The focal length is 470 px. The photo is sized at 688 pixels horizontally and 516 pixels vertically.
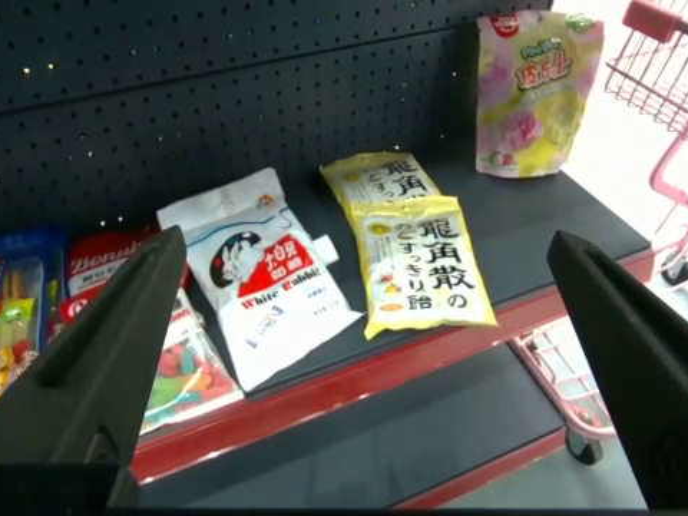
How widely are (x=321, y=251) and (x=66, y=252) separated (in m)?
0.30

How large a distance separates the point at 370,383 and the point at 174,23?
40.9cm

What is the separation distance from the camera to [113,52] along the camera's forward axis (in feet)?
1.50

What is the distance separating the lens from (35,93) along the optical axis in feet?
1.49

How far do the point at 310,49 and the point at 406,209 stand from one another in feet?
0.71

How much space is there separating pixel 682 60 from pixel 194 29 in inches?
21.70

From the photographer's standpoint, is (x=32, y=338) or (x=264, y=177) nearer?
(x=32, y=338)

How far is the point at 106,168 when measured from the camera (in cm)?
52.8

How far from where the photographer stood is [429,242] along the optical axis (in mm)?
532

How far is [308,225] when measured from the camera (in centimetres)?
57.8

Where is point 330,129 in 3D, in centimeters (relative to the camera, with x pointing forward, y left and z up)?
(61.8, 1.9, 16.7)

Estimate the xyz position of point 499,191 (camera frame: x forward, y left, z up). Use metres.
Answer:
(0.639, -0.209, 0.089)

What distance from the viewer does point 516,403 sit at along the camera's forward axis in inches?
33.46

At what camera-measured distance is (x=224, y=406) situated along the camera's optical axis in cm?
41.8

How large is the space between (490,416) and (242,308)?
22.53 inches

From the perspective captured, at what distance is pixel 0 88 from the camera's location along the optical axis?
43.8 cm

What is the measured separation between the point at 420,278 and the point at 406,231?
7.1cm

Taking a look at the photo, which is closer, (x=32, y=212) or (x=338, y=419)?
(x=32, y=212)

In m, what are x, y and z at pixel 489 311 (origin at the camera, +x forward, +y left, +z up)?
(0.476, -0.146, -0.055)

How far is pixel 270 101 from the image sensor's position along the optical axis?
55.8 cm

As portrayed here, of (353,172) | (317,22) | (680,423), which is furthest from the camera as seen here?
(353,172)

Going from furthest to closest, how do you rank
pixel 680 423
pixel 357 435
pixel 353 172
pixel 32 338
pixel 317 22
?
pixel 357 435 > pixel 353 172 > pixel 317 22 > pixel 32 338 > pixel 680 423
